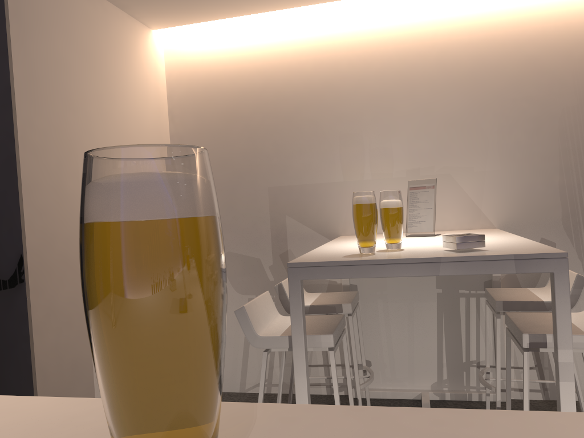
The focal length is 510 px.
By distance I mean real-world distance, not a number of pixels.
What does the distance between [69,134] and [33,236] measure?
0.59 metres

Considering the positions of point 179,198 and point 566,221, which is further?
point 566,221

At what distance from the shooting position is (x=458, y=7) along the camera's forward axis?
3.20m

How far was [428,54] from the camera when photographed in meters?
3.25

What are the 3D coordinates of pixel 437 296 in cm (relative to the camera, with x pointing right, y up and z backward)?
(95, -50, -330)

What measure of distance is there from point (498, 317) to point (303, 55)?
2.07m

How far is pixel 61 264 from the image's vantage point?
249cm

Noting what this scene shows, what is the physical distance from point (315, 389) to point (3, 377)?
1.96 m

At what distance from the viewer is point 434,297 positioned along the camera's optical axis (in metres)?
3.30

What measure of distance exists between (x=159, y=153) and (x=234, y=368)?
3502 mm

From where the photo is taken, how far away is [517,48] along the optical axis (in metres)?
3.13

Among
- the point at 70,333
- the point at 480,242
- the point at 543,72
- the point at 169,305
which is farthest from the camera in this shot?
the point at 543,72

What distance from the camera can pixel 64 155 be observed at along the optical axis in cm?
255

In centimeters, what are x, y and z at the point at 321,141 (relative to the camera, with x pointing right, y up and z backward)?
(20, 53, -343)

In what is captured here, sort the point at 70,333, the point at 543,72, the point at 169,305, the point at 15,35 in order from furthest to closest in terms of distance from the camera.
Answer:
the point at 543,72 → the point at 70,333 → the point at 15,35 → the point at 169,305

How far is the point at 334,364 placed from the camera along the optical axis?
2175 mm

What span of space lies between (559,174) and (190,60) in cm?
258

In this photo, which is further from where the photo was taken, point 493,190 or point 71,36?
point 493,190

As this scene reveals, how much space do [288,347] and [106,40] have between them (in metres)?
2.09

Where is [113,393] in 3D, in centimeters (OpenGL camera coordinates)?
(-12, -12, -35)

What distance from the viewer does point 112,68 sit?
3.01 meters

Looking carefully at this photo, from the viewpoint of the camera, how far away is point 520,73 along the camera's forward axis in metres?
3.13

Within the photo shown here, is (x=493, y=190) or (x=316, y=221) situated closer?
(x=493, y=190)
